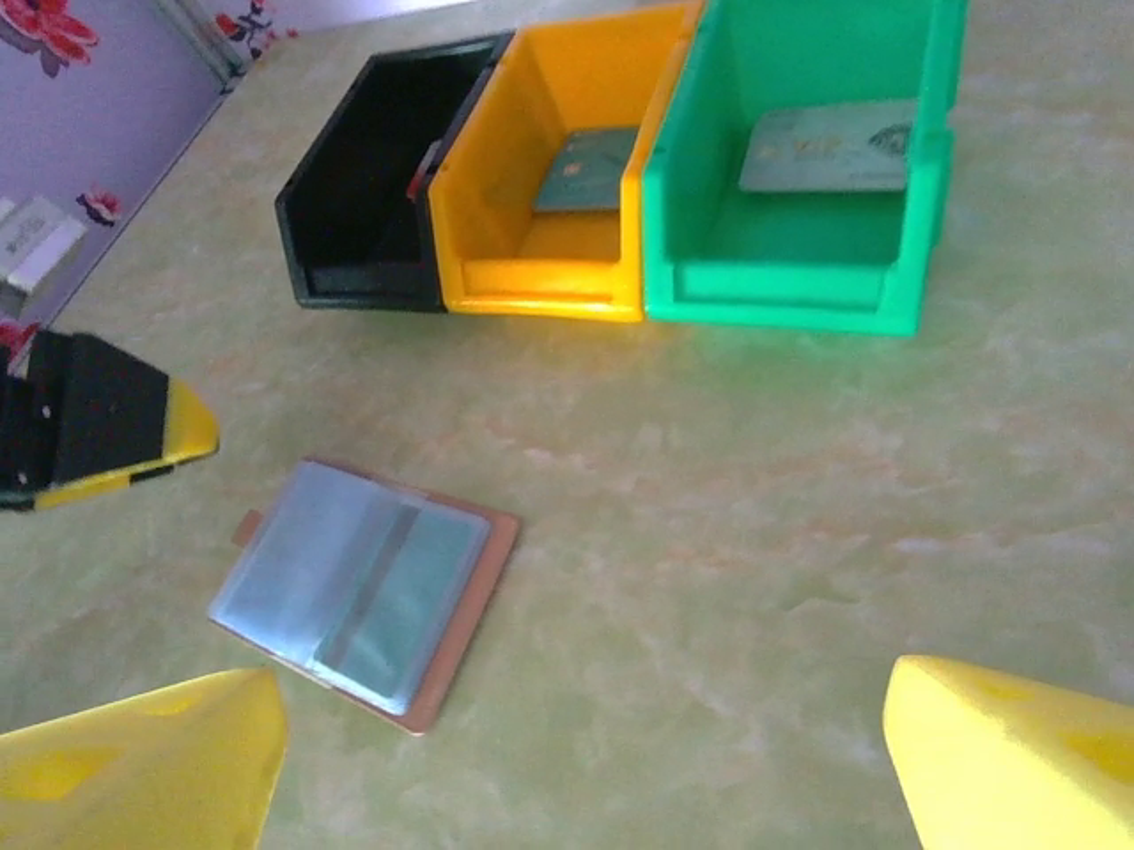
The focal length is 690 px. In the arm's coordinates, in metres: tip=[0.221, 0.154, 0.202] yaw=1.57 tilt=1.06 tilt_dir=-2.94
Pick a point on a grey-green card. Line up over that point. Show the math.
Grey-green card: pixel (830, 151)
Spot straight below the gripper: (779, 810)
Gap right in the image ≈ 0.086 m
Gap up in the image ≈ 0.305 m
Image right, in the arm's axes = (cos(yaw), sin(yaw)) = (cos(1.57), sin(1.57)) = (0.001, 1.000)
Image up, in the arm's axes = (-sin(yaw), cos(yaw)) = (-1.000, 0.001)
Move = gap right * image right + gap up * image up = 0.086 * (0.001, 1.000) + 0.305 * (-1.000, 0.001) = (-0.305, 0.086) m
New position = tip + move = (0.221, 0.154) + (-0.305, 0.086) = (-0.084, 0.240) m
Distance to move = sqrt((-0.305)^2 + 0.086^2) = 0.317 m
Lined up before the move (within 0.02 m)? 0.317 >= 0.02, so no
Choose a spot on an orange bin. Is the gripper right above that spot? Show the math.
Orange bin: pixel (532, 266)
Spot straight below the gripper: (779, 810)
Gap right in the image ≈ -0.072 m
Gap up in the image ≈ 0.244 m
Image right, in the arm's axes = (cos(yaw), sin(yaw)) = (cos(1.57), sin(1.57)) = (0.001, 1.000)
Image up, in the arm's axes = (-sin(yaw), cos(yaw)) = (-1.000, 0.001)
Move = gap right * image right + gap up * image up = -0.072 * (0.001, 1.000) + 0.244 * (-1.000, 0.001) = (-0.244, -0.072) m
New position = tip + move = (0.221, 0.154) + (-0.244, -0.072) = (-0.023, 0.082) m
Distance to move = sqrt((-0.244)^2 + (-0.072)^2) = 0.254 m
Lined up (within 0.02 m)? 0.254 >= 0.02, so no
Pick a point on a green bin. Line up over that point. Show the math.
Green bin: pixel (780, 293)
Spot straight below the gripper: (779, 810)
Gap right in the image ≈ 0.042 m
Gap up in the image ≈ 0.198 m
Image right, in the arm's axes = (cos(yaw), sin(yaw)) = (cos(1.57), sin(1.57)) = (0.001, 1.000)
Image up, in the arm's axes = (-sin(yaw), cos(yaw)) = (-1.000, 0.001)
Move = gap right * image right + gap up * image up = 0.042 * (0.001, 1.000) + 0.198 * (-1.000, 0.001) = (-0.198, 0.042) m
New position = tip + move = (0.221, 0.154) + (-0.198, 0.042) = (0.023, 0.196) m
Distance to move = sqrt((-0.198)^2 + 0.042^2) = 0.202 m
Lined up before the move (within 0.02 m)? 0.202 >= 0.02, so no
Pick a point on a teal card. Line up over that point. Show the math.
Teal card: pixel (585, 172)
Spot straight below the gripper: (779, 810)
Gap right in the image ≈ -0.051 m
Gap up in the image ≈ 0.352 m
Image right, in the arm's axes = (cos(yaw), sin(yaw)) = (cos(1.57), sin(1.57)) = (0.001, 1.000)
Image up, in the arm's axes = (-sin(yaw), cos(yaw)) = (-1.000, 0.001)
Move = gap right * image right + gap up * image up = -0.051 * (0.001, 1.000) + 0.352 * (-1.000, 0.001) = (-0.352, -0.051) m
New position = tip + move = (0.221, 0.154) + (-0.352, -0.051) = (-0.131, 0.103) m
Distance to move = sqrt((-0.352)^2 + (-0.051)^2) = 0.356 m
Lined up before the move (within 0.02 m)? 0.356 >= 0.02, so no
